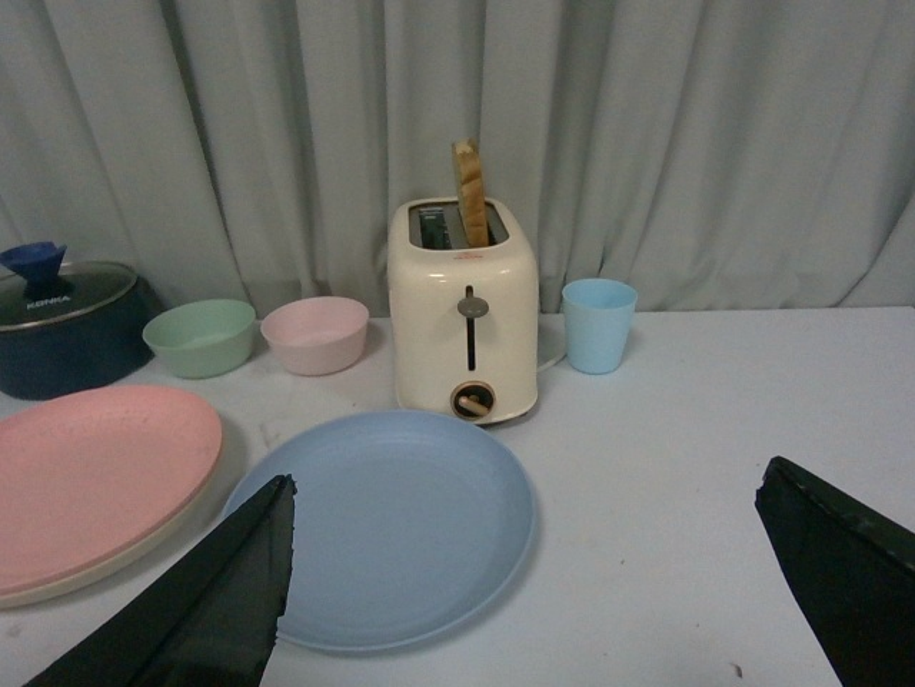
Query: To lose sight of the pink plate @ (103, 465) as quickly as possible by panning, which way should the camera go, right or left? Answer in JSON.
Result: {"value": "right"}
Query: If only the left half of the picture were blacked out, would the light blue cup be mostly blacked out too? Answer in JSON.
Result: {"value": "no"}
